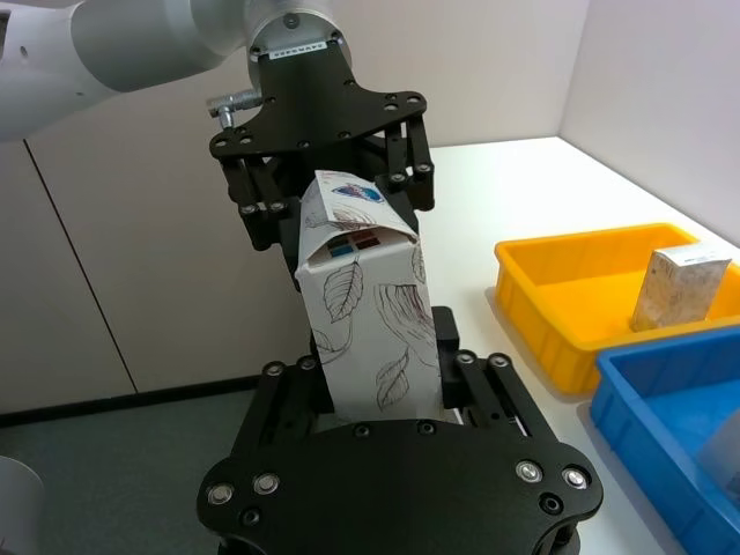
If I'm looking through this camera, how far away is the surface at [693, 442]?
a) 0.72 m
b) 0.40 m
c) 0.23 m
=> b
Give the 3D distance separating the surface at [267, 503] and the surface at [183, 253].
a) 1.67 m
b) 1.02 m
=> b
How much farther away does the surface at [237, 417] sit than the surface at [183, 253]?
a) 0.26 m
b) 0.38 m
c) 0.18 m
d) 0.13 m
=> c
